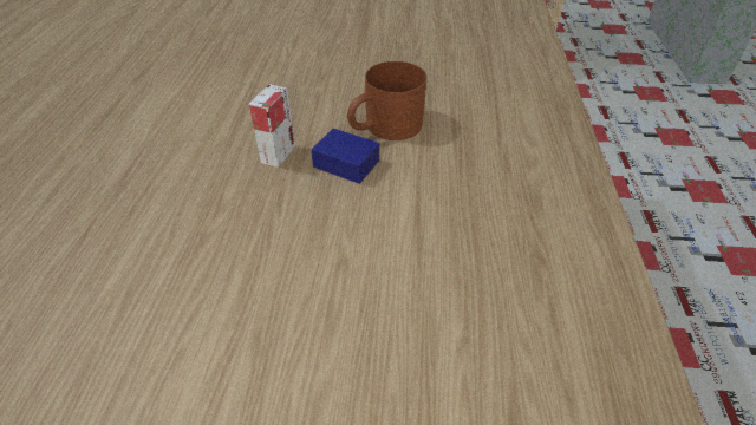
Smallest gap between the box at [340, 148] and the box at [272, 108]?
4 centimetres
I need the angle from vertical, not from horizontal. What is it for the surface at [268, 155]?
0 degrees
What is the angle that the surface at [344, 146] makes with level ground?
0 degrees
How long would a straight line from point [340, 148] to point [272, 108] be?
9 centimetres
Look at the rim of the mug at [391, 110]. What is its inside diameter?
8 centimetres
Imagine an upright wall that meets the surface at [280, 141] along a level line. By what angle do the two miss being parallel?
0 degrees
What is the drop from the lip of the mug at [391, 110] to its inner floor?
7 centimetres
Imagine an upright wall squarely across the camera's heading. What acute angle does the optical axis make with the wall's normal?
44 degrees
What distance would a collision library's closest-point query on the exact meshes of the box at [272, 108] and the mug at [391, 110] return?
7 centimetres
